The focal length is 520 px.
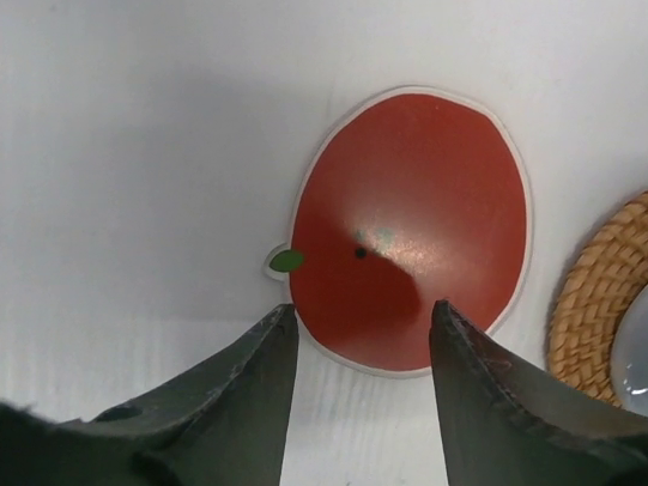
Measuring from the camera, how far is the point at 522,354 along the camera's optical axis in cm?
17.1

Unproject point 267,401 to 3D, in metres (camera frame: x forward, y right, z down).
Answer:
(0.103, -0.011, 0.031)

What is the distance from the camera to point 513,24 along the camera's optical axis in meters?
0.148

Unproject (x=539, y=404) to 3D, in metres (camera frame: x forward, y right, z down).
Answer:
(0.075, 0.033, 0.024)

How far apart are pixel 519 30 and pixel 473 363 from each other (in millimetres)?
105

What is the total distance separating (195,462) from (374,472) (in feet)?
0.410

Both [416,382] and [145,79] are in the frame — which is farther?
[416,382]

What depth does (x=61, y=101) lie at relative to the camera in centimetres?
13.1

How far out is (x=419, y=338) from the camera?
0.524 feet

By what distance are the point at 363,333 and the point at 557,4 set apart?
0.375ft

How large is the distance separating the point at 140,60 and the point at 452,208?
93 millimetres

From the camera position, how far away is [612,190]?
0.541ft

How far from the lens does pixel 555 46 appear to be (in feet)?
0.496

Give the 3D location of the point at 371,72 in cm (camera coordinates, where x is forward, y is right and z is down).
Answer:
(14.3, 1.3, -4.7)

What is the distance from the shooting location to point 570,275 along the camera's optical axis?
0.538 feet

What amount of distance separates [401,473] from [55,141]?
14.4cm

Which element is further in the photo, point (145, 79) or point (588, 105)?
point (588, 105)

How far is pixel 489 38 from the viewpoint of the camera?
14.7cm

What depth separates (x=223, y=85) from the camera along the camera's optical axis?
0.137m

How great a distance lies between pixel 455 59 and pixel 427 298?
0.233ft

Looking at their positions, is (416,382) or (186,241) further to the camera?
(416,382)
